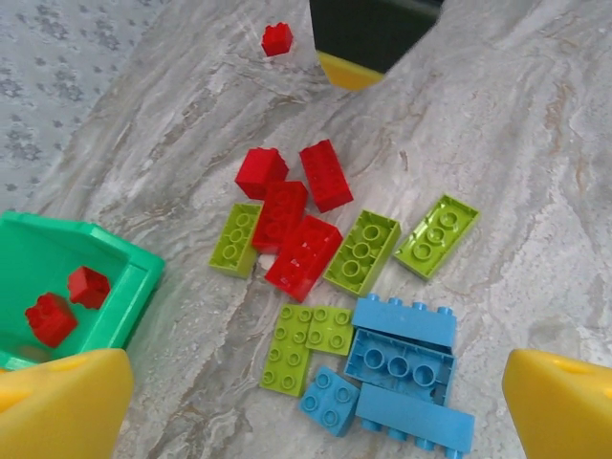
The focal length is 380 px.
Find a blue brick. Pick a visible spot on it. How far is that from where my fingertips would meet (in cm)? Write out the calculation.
Where the fingertips would meet: at (315, 371), depth ≈ 9.3 cm
Blue brick: at (403, 367), depth ≈ 23.8 cm
Forward = object depth − fingertip depth = 23.8 − 9.3 = 14.5 cm
Right of the fingertips ≈ 5.7 cm
Down from the fingertips ≈ 5.2 cm
Straight-line distance = √(forward² + right² + down²) = √(14.5² + 5.7² + 5.2²) = 16.4 cm
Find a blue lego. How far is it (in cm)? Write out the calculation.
Position in the image: (330, 399)
Opposite edges: (309, 386), (353, 417)
Size in the image = √((353 − 309)² + (417 − 386)²) = 54 px
Real size ≈ 3.4 cm
Depth = focal length × real size ÷ size in the image = 380 × 3.4 ÷ 54 = 23.9 cm
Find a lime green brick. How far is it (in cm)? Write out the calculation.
Position in the image: (356, 267)
Opposite edges: (343, 289), (384, 216)
Size in the image = √((384 − 343)² + (289 − 216)²) = 84 px
Real size ≈ 6.4 cm
Depth = focal length × real size ÷ size in the image = 380 × 6.4 ÷ 84 = 29.0 cm
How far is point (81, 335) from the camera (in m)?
0.360
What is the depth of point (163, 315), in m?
0.343
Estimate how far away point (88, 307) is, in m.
0.363
